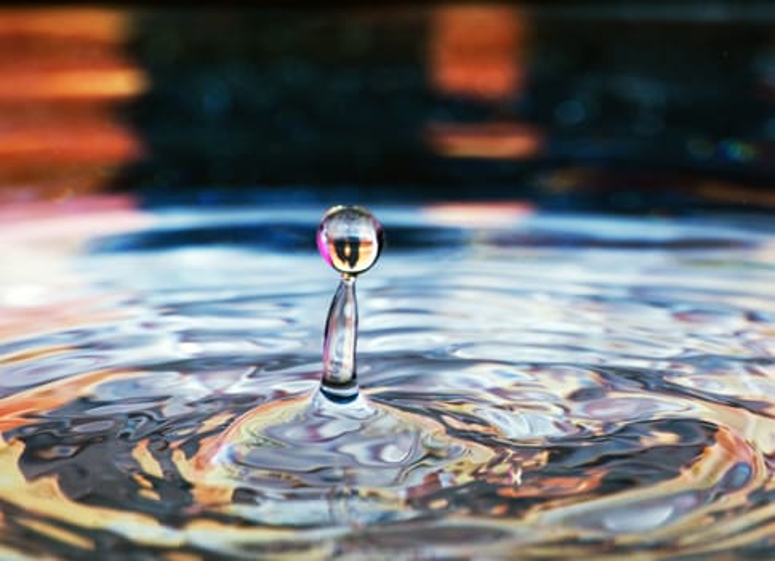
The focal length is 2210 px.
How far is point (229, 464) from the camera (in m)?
0.150
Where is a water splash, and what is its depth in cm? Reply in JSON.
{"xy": [341, 322], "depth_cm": 16.0}
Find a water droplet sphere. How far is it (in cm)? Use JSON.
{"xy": [349, 239], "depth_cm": 15.9}
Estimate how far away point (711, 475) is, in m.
0.149
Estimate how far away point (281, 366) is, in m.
0.177
